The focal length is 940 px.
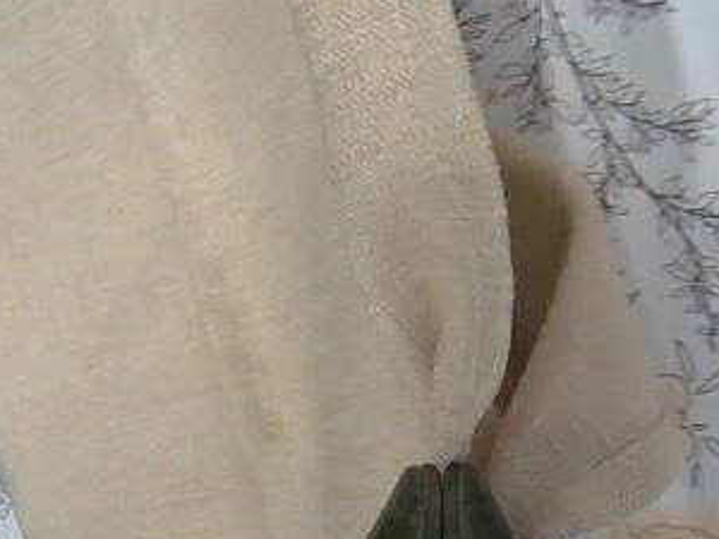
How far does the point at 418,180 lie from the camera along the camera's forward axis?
17.2cm

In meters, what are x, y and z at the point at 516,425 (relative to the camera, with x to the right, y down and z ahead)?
(0.027, 0.027, 0.160)

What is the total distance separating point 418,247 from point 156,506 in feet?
0.391

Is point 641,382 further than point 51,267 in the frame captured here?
No

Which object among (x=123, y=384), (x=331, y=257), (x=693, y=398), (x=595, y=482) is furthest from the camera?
(x=123, y=384)

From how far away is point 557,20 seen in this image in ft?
0.626

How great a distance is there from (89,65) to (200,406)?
0.088 m

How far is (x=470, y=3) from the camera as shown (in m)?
0.199

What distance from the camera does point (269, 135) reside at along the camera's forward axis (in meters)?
0.215

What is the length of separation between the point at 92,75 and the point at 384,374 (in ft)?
0.358

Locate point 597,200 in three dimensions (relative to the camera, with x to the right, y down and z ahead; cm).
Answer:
(4.8, -1.4, 18.8)

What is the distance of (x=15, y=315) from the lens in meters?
0.262

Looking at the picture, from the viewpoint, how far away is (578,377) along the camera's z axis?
0.163 m

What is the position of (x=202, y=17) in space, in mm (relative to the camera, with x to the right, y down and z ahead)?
(-35, -56, 222)

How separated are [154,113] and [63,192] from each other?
0.122 feet

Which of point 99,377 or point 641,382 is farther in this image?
point 99,377

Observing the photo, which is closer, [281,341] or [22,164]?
[281,341]

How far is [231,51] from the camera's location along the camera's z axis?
0.219m

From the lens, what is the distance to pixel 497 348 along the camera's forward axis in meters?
0.160

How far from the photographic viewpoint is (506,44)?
19.6cm

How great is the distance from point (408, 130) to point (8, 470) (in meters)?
0.164

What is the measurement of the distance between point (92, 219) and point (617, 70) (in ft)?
0.450

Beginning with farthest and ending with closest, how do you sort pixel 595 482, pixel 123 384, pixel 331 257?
pixel 123 384 > pixel 331 257 > pixel 595 482
